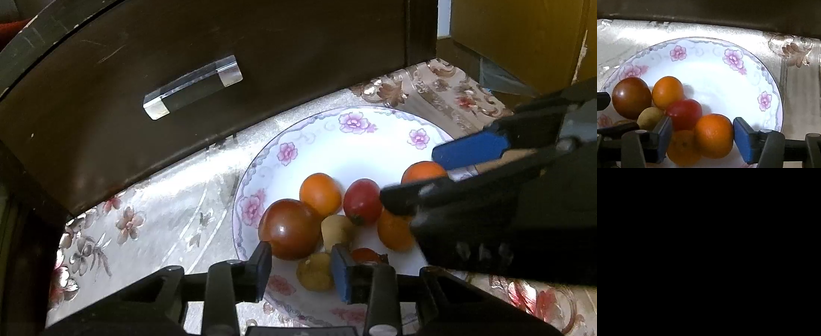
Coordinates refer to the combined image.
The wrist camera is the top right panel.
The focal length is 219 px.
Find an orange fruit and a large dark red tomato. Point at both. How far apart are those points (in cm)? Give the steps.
Orange fruit: pixel (668, 92), depth ≈ 20.3 cm
Large dark red tomato: pixel (631, 97), depth ≈ 19.0 cm
Gap in the image plane ≈ 3.3 cm
Depth gap = 20.3 − 19.0 = 1.3 cm
Distance = √(gap in the image plane² + depth gap²) = √(3.3² + 1.3²) = 3.5 cm
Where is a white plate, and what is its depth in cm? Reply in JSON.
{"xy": [772, 93], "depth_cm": 18.2}
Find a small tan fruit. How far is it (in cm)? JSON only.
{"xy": [649, 118], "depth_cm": 18.6}
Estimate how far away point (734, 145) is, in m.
0.178
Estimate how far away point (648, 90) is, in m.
0.208
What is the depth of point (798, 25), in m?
0.237
